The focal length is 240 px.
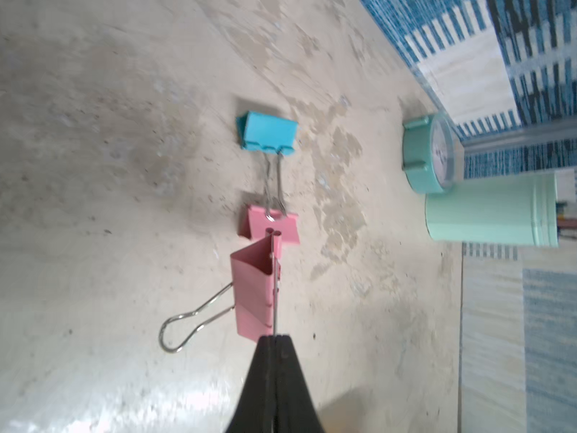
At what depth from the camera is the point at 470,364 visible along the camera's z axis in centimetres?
60.6

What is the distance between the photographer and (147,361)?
14.4 centimetres

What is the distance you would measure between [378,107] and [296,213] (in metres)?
0.23

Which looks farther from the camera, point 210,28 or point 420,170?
point 420,170

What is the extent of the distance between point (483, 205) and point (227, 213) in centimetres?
41.7

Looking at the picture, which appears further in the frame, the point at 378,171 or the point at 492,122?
the point at 492,122

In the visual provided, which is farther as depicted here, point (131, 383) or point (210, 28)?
point (210, 28)

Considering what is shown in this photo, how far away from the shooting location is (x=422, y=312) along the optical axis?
443 millimetres

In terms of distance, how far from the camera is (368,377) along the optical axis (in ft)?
1.04

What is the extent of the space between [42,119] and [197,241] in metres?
0.10

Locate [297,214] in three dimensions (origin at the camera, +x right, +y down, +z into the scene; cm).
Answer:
(0.7, -0.2, 21.1)

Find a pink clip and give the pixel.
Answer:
[252, 293]

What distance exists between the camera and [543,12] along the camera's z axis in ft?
1.16

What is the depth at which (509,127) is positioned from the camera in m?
0.60

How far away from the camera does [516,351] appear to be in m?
0.56

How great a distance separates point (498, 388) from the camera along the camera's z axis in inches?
22.39

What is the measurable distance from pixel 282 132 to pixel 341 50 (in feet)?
0.54

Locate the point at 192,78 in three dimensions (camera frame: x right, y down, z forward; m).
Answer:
(-0.067, -0.090, 0.163)
